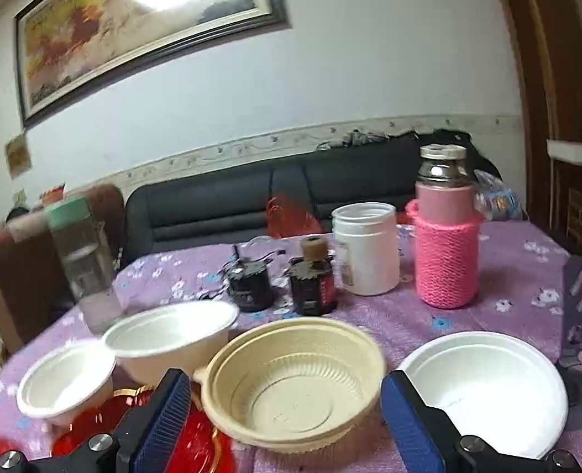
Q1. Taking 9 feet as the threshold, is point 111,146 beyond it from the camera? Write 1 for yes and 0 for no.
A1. 0

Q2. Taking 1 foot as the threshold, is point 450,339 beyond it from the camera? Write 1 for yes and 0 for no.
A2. 0

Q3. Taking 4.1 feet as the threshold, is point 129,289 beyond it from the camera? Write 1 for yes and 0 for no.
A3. 0

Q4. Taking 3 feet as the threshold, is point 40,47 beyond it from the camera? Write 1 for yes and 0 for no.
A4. 1

